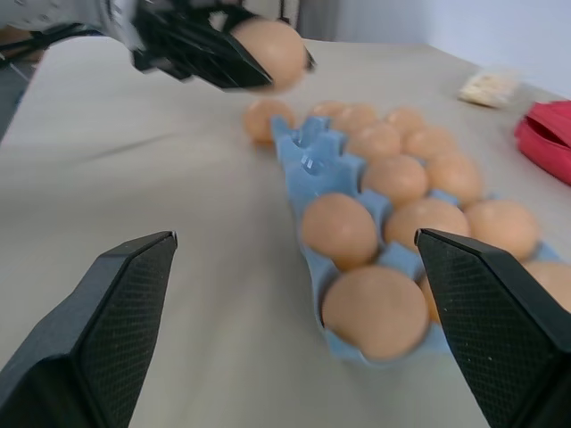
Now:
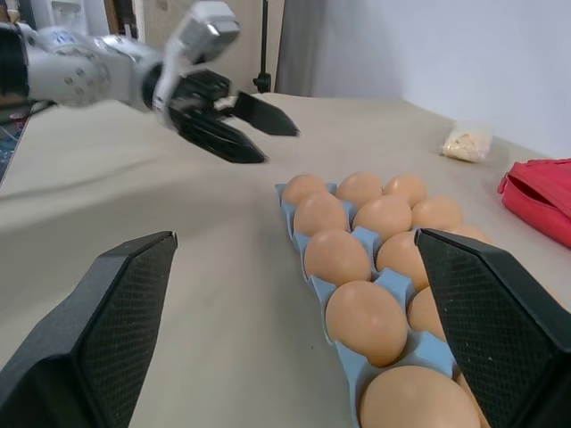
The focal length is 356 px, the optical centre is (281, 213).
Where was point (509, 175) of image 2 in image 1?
[527, 116]
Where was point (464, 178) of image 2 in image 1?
[480, 122]
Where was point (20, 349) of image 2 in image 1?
on the gripper
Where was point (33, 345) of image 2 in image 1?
on the gripper
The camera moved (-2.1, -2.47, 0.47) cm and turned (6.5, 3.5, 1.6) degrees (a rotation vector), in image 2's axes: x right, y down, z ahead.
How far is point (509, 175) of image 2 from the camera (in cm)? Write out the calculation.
Same point in image 1: (527, 116)
Lens distortion: small
With the camera's turn undone = (527, 116) rotated by (-6.5, -3.5, -1.6) degrees = (489, 155)
Disparity in x = 489 - 509 = -20 px
Pixels from centre = 489 - 281 = 208 px
Depth = (focal length * move right - pixels from centre * move ahead) / disparity = (356 * (-2.1) - 208 * 0.47) / (-20) = (-747.6 - 97.76) / (-20) = -845.36 / (-20) = 42.3 cm
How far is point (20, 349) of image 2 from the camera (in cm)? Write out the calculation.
Same point in image 1: it moves with the camera, so can't triangulate
Estimated depth: about 5.7 cm
